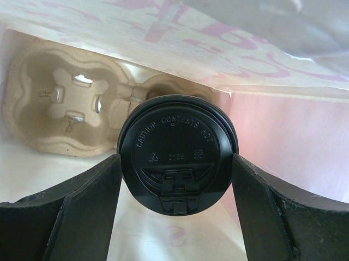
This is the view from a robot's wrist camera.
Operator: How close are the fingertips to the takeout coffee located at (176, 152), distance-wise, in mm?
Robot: Approximately 7 millimeters.
